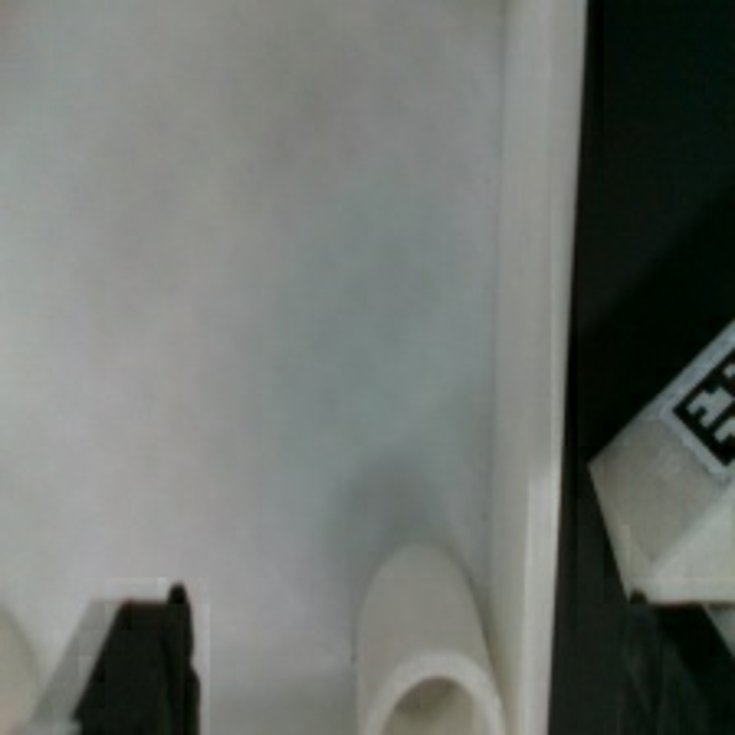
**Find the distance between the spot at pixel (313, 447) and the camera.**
approx. 5.1 inches

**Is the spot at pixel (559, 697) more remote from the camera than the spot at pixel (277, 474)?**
yep

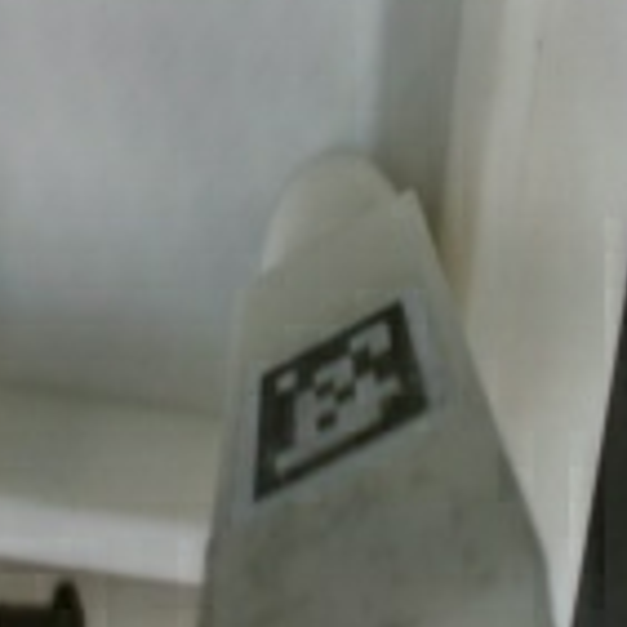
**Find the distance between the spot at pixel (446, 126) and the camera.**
approx. 5.4 inches

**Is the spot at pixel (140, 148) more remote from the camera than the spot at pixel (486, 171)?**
yep

